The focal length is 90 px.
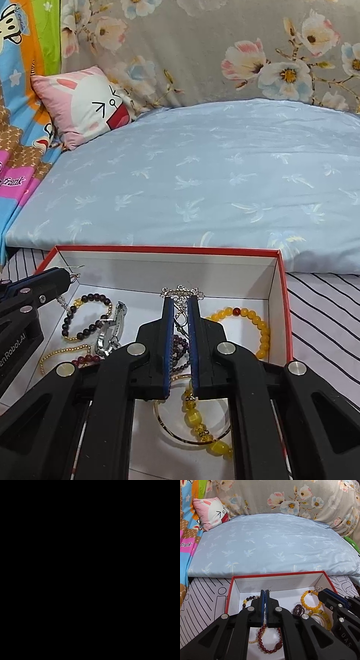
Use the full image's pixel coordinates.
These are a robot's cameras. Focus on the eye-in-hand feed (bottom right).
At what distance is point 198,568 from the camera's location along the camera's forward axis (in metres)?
0.211

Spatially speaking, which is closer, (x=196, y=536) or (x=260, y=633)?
(x=260, y=633)

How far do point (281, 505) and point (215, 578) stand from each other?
0.911m

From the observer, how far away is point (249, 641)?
124mm

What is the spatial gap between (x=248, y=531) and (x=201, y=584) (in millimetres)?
367

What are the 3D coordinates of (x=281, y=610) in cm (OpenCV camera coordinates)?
(1.1, 3.9, 7.5)

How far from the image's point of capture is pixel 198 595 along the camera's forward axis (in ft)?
0.590

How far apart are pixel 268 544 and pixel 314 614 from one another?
288mm

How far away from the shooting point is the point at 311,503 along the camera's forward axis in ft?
2.126

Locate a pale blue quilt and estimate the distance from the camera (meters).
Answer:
(271, 546), 0.317 meters

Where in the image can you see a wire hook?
(267, 588)

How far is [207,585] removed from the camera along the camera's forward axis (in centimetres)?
21.1

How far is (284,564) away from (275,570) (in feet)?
0.132

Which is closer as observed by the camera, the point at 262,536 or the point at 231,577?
the point at 231,577

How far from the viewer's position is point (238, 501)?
621mm

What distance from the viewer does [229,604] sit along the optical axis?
0.131m

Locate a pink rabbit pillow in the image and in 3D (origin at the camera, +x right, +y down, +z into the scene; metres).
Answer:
(212,511), at (-0.465, -0.488, 0.454)

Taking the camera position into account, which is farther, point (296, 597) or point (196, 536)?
point (196, 536)

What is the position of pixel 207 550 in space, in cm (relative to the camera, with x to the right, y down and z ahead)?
(-26.6, -8.5, 28.6)

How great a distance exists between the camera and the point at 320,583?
211 mm
